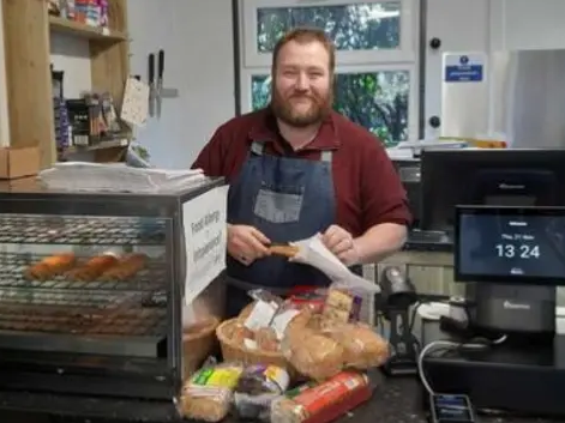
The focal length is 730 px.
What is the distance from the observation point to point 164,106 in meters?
4.57

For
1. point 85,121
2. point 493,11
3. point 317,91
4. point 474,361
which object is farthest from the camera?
point 493,11

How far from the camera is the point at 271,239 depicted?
6.79ft

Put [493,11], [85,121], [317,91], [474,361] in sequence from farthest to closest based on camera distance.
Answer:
[493,11] → [85,121] → [317,91] → [474,361]

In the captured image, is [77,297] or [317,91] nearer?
[77,297]

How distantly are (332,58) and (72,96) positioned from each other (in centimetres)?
157

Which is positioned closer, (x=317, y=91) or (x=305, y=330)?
(x=305, y=330)

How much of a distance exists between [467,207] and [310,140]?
797mm

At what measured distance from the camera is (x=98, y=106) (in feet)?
10.5

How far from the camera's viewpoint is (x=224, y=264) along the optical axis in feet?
5.40

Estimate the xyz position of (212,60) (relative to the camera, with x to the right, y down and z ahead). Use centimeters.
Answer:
(-43, -94, 456)

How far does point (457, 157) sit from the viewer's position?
64.0 inches

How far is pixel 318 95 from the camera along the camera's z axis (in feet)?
6.88

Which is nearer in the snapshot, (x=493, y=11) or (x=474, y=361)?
(x=474, y=361)

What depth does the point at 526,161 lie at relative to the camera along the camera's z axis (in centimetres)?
160

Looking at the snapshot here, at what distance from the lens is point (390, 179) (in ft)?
7.10

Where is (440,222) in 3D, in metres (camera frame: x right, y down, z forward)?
(0.37, 0.03, 1.72)

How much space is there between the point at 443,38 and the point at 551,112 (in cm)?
74

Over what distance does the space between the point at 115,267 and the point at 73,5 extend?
1.87 m

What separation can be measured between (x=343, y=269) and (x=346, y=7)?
314 cm

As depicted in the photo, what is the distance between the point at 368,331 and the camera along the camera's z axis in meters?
1.45

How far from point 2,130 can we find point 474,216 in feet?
4.89

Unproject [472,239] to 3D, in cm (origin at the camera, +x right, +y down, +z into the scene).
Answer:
(37, 5, 144)
